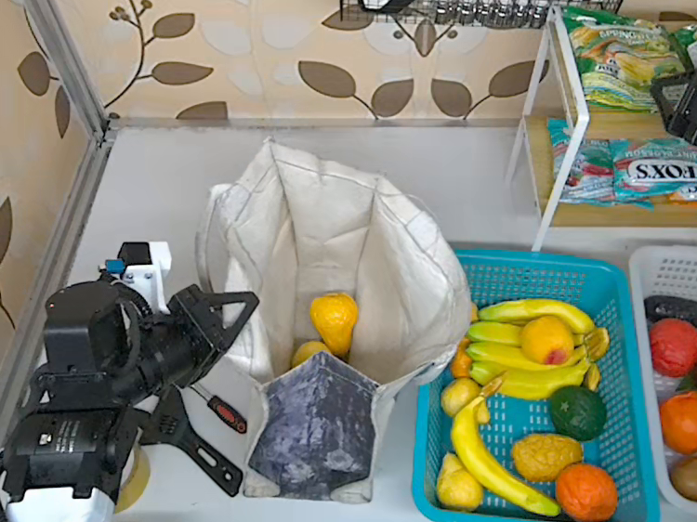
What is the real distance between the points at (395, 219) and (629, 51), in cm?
33.6
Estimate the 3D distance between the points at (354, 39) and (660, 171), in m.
0.524
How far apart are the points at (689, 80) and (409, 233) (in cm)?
33.6
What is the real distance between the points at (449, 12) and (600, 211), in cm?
32.7
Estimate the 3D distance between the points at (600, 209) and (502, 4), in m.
0.297
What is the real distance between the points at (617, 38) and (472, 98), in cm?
43.7
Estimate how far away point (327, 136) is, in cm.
121.7
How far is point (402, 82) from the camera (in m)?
1.194
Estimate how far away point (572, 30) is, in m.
0.832
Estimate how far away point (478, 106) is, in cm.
124.6
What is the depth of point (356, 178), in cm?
80.7
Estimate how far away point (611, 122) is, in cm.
77.6
